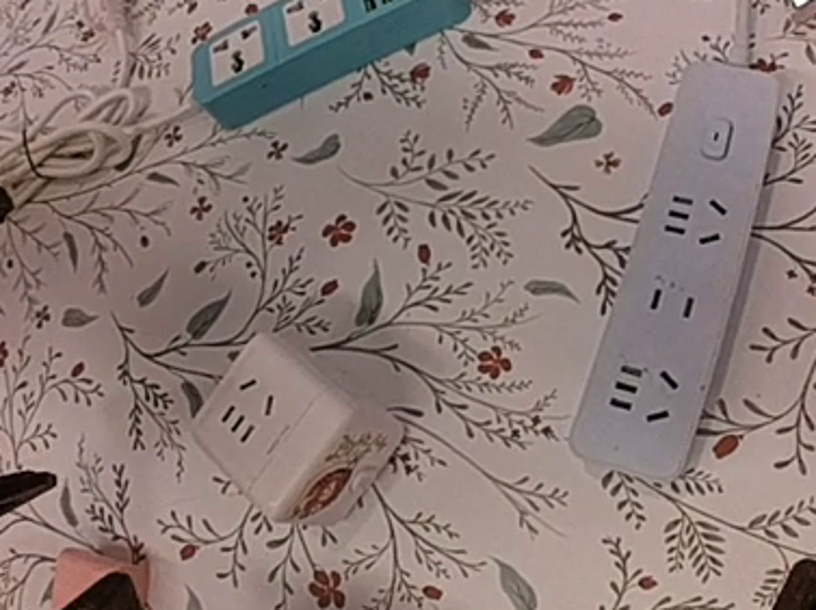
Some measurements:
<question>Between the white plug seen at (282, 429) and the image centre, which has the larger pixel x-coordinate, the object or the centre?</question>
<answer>the centre</answer>
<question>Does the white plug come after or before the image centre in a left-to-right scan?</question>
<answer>before</answer>
